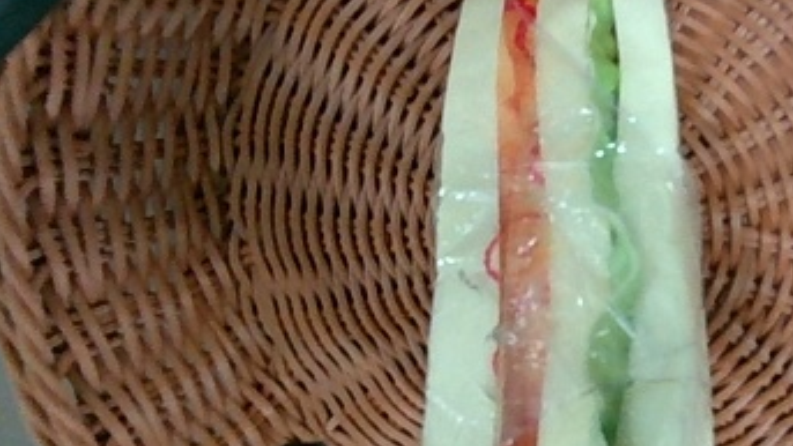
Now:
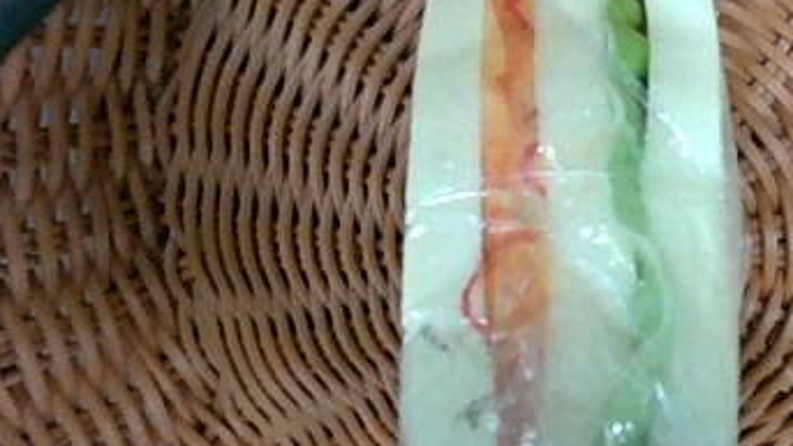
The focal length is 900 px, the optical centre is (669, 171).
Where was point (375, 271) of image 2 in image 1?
[402, 253]
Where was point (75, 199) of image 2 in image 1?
[160, 199]
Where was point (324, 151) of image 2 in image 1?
[360, 157]
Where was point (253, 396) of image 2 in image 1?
[302, 359]
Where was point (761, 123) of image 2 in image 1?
[707, 127]
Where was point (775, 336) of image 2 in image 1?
[723, 297]
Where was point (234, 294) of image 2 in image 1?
[286, 275]
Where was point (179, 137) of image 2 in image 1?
[241, 148]
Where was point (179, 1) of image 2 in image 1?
[241, 38]
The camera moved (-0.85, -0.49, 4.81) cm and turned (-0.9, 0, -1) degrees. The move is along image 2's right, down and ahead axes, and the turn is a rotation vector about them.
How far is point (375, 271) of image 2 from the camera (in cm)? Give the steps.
In image 1: (402, 253)
Lens distortion: small
With the camera's turn undone = (402, 253) rotated by (0.9, 0, 1) degrees = (401, 234)
Disparity in y = 234 - 271 = -37 px
Pixels from centre = 234 - 171 = 63 px
Depth = (focal length * move down - pixels from centre * move ahead) / disparity = (900 * (-0.49) - 63 * 4.81) / (-37) = (-441 - 303.03) / (-37) = -744.03 / (-37) = 20.1 cm
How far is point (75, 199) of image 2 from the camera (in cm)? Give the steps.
In image 1: (160, 199)
Lens distortion: small
With the camera's turn undone = (160, 199) rotated by (0.9, 0, 1) degrees = (160, 176)
Disparity in x = 160 - 75 = 85 px
Pixels from centre = 160 - 669 = -509 px
Depth = (focal length * move right - pixels from centre * move ahead) / disparity = (900 * (-0.85) - (-509) * 4.81) / 85 = (-765 - (-2448.29)) / 85 = 1683.29 / 85 = 19.8 cm
